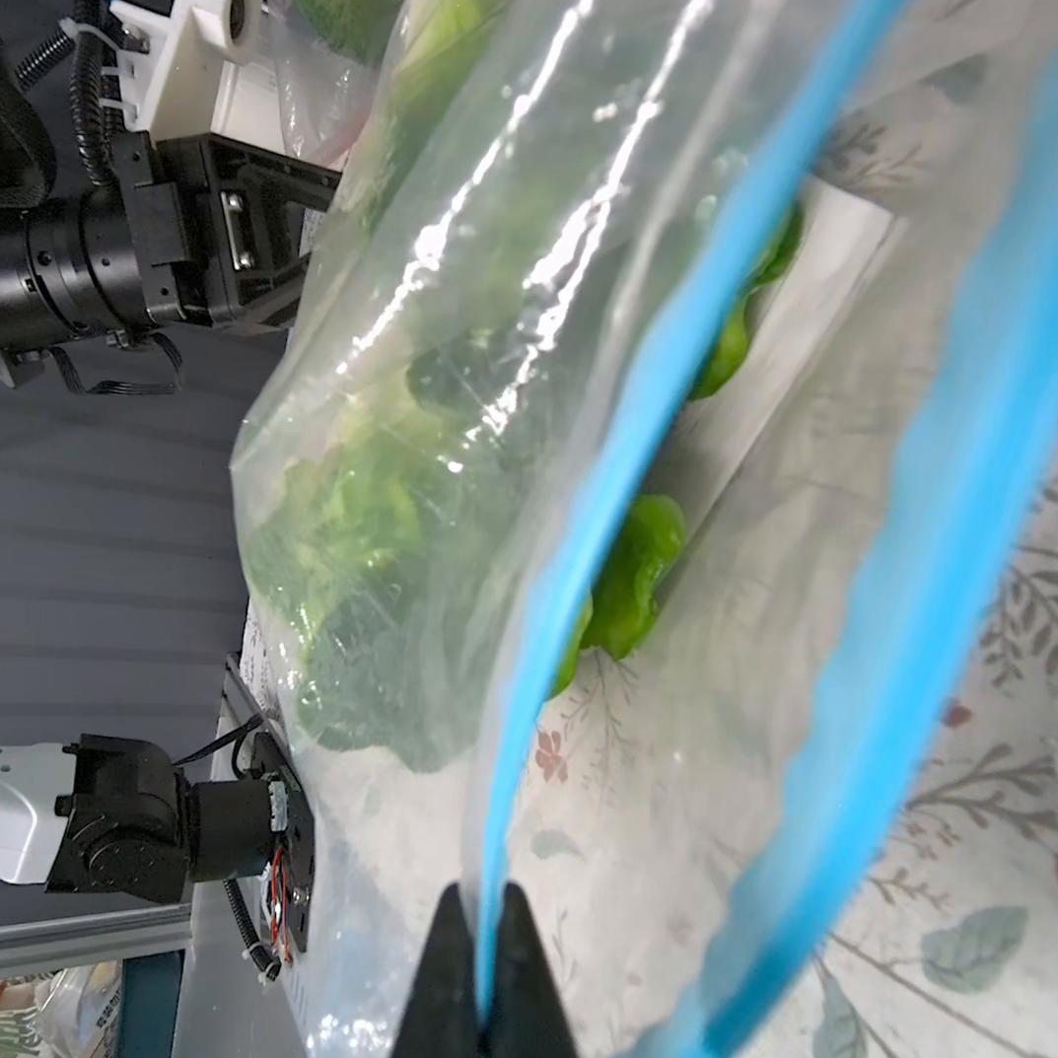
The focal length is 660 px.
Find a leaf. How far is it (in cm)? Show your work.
Position in the image: (970, 952)
Endpoints: (926, 975), (1024, 930)
Size in pixels = sqrt((1024 - 926)**2 + (975 - 930)**2) = 108 px
Physical size ~ 2.0 cm
Distance = focal length * physical size / size in pixels = 660 * 2.0 / 108 = 12.2 cm
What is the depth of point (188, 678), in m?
0.73
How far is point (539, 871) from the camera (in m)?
0.24
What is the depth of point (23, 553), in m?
0.64
